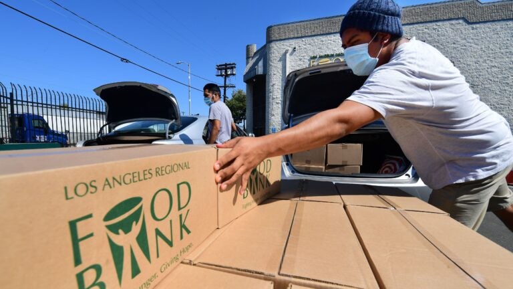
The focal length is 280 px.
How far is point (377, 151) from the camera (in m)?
3.120
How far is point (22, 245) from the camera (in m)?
0.714
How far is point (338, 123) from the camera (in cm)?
125.1
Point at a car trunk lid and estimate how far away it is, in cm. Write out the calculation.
Pixel: (318, 89)
Edge pixels: (283, 103), (366, 76)
Span in the image = sqrt((366 - 283)^2 + (103 - 76)^2) = 87 px
Actual span ≈ 87.8 cm
Depth = focal length * actual span / span in the image = 280 * 87.8 / 87 = 282.6 cm
